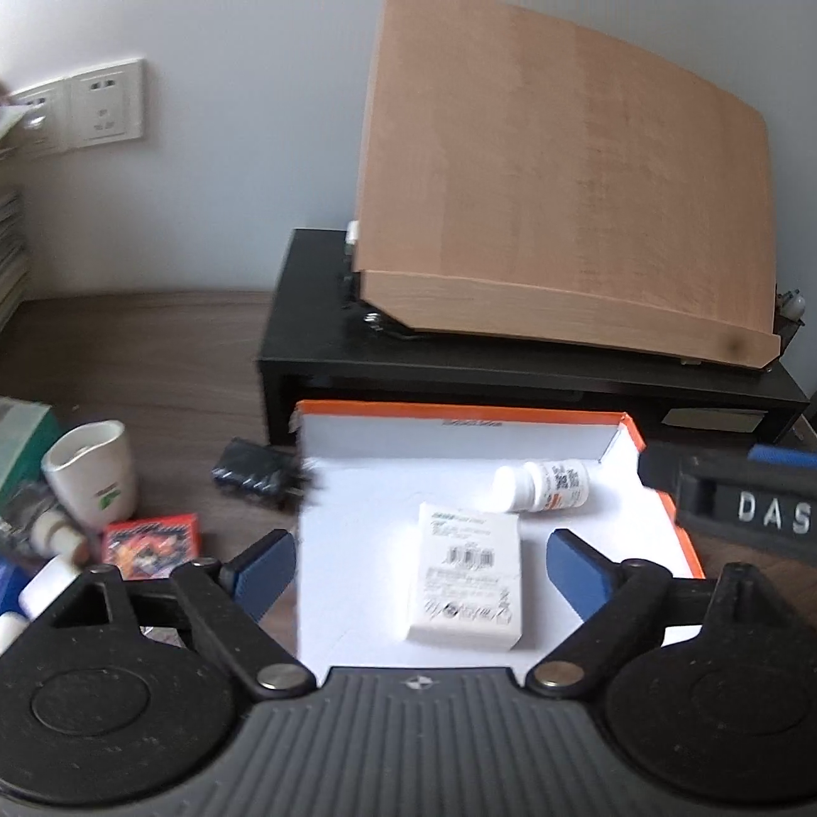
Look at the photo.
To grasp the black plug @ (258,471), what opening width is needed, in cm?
4cm
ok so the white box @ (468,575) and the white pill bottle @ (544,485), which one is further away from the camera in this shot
the white pill bottle
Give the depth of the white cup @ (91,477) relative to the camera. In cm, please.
21cm
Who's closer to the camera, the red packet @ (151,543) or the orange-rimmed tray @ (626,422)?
the red packet
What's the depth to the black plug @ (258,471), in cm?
27cm
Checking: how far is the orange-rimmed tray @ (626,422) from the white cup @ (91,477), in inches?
13in
